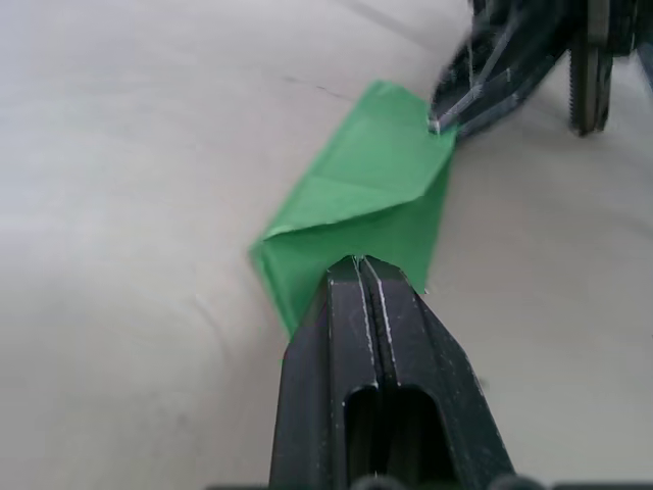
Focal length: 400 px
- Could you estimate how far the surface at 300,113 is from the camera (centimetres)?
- Approximately 14.6 cm.
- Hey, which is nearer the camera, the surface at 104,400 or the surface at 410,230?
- The surface at 104,400.
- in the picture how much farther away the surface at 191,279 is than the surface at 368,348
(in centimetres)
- Approximately 3.9 cm.
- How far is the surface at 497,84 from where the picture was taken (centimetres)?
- Approximately 13.2 cm.
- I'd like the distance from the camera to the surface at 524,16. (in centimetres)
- Approximately 13.3 cm.
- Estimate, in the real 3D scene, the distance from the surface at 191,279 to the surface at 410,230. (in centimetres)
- Approximately 6.3 cm.
